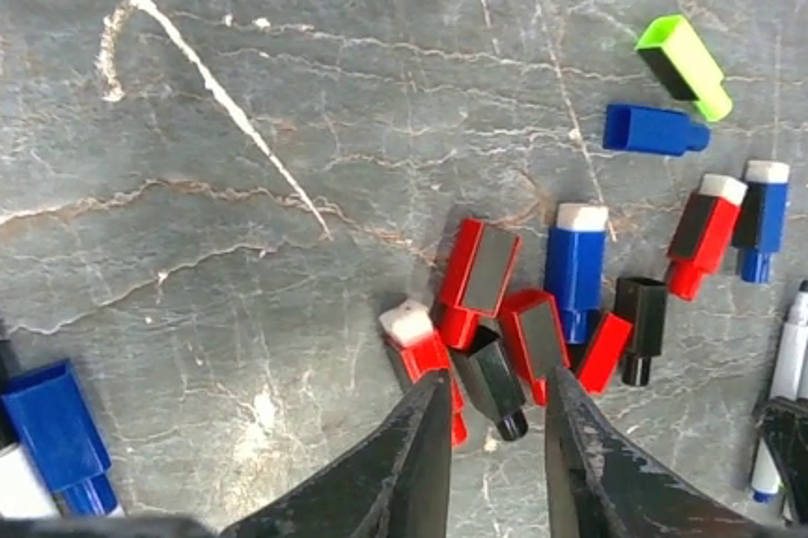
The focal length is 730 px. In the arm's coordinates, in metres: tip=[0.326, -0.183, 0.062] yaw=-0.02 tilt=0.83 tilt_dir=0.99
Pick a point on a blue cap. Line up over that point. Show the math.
Blue cap: pixel (41, 400)
Going straight down, the gripper lands at: (416, 341)
Error right in the image ≈ -0.081 m
Error up in the image ≈ -0.001 m
Image right, in the arm's axes = (cos(yaw), sin(yaw)) = (cos(-0.02), sin(-0.02)) = (1.000, -0.020)
Image up, in the arm's axes = (-sin(yaw), cos(yaw)) = (0.020, 1.000)
Move = error right × image right + error up × image up = -0.081 × (1.000, -0.020) + (-0.001) × (0.020, 1.000) = (-0.081, 0.001) m
Goal = tip + move = (0.326, -0.183) + (-0.081, 0.001) = (0.245, -0.182) m
Length of the move = √((-0.081)² + 0.001²) = 0.081 m
Already lined up (within 0.02 m)? 0.081 ≥ 0.02, so no
